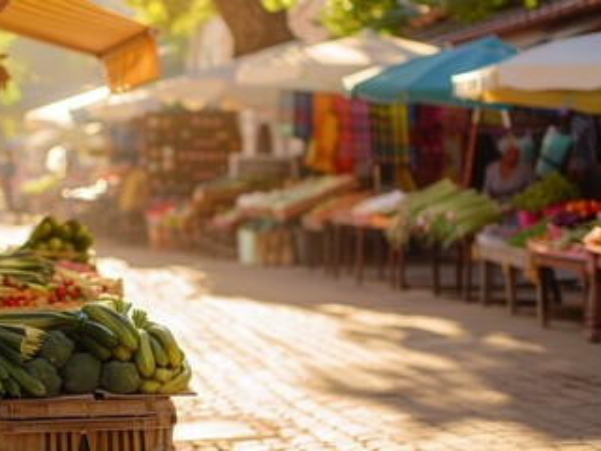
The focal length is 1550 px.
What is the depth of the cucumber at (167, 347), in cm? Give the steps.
Endpoints: (153, 323), (180, 367)
Real size ≈ 24.0 cm
Size in the image = √((180 - 153)² + (367 - 323)²) = 52 px
Depth = focal length × real size / size in the image = 1550 × 24.0 / 52 = 715.4 cm
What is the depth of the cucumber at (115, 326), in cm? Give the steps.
Endpoints: (86, 304), (137, 347)
Real size ≈ 31.2 cm
Size in the image = √((137 - 86)² + (347 - 304)²) = 67 px
Depth = focal length × real size / size in the image = 1550 × 31.2 / 67 = 721.8 cm
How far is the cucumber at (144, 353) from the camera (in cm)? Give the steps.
Endpoints: (139, 329), (148, 378)
Real size ≈ 22.3 cm
Size in the image = √((148 - 139)² + (378 - 329)²) = 50 px
Depth = focal length × real size / size in the image = 1550 × 22.3 / 50 = 691.3 cm
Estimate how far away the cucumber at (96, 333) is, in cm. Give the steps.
Endpoints: (75, 322), (117, 344)
Real size ≈ 21.7 cm
Size in the image = √((117 - 75)² + (344 - 322)²) = 47 px
Depth = focal length × real size / size in the image = 1550 × 21.7 / 47 = 715.6 cm
